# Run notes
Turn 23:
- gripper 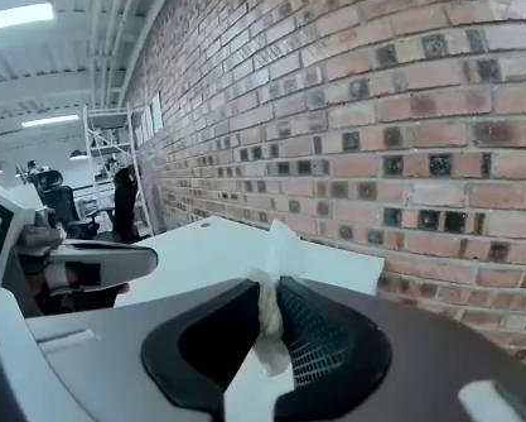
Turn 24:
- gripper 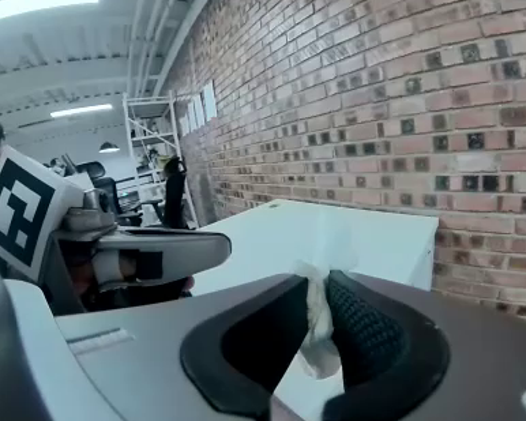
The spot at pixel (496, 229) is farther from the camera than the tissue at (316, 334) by 23.3 centimeters.
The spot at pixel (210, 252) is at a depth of 17.7 centimeters.
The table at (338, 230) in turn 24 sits 11.8 centimeters from the camera.
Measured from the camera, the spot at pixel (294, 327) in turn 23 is 9.5 centimeters away.
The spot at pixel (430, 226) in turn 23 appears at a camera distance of 33.0 centimeters.
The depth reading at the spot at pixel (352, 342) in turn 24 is 8.6 centimeters.
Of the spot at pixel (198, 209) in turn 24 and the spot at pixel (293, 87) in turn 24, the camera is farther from the spot at pixel (198, 209) in turn 24.
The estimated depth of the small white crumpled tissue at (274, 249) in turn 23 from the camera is 12.2 centimeters.
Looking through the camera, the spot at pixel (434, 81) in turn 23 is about 23.2 centimeters away.
